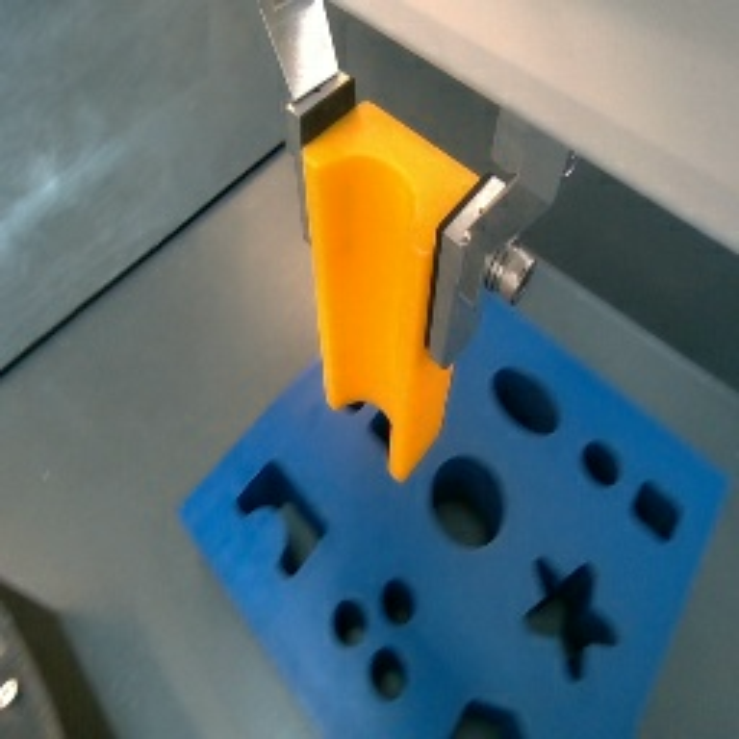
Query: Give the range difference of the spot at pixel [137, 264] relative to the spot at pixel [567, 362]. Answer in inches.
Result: 5 in
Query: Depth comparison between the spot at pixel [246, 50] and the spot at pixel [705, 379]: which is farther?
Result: the spot at pixel [246, 50]
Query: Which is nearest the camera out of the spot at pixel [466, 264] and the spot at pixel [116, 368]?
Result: the spot at pixel [466, 264]
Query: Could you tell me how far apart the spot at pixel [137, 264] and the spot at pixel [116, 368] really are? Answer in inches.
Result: 4 in
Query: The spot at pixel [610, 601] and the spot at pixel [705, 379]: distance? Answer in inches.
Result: 8 in
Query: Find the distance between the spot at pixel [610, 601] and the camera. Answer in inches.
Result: 9 in
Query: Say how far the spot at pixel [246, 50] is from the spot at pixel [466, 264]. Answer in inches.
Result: 18 in
